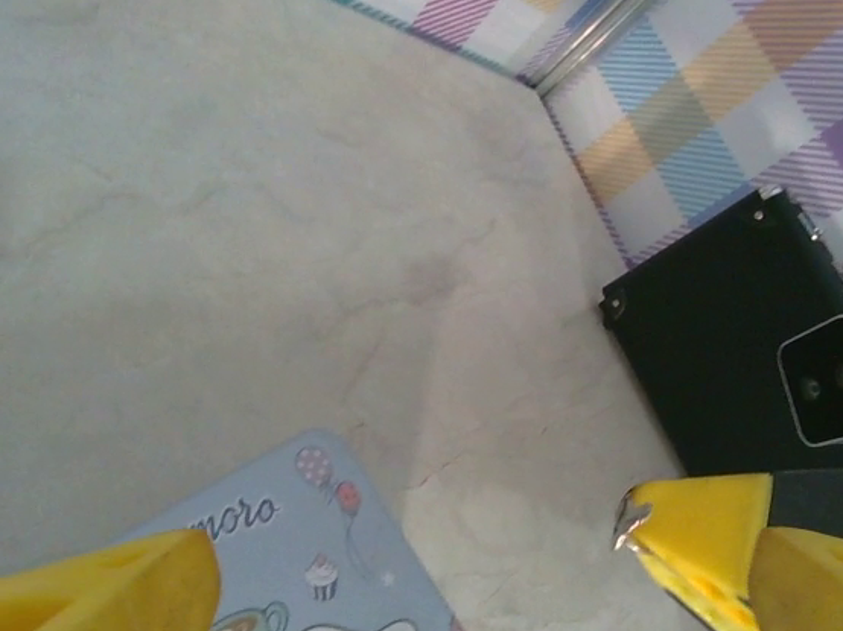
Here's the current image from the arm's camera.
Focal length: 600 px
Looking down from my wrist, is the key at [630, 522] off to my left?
No
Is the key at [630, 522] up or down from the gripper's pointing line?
down
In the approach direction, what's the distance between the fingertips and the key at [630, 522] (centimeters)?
6.4
